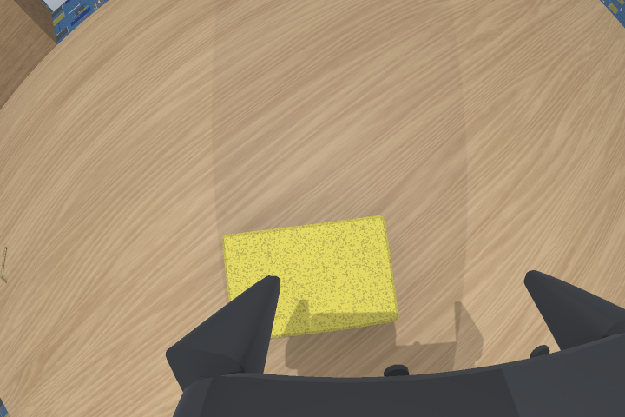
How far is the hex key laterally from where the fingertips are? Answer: Left 39.3 centimetres.
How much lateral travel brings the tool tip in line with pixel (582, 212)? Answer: Right 20.7 centimetres.
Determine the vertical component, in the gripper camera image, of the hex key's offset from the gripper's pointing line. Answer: Down 6.4 centimetres.
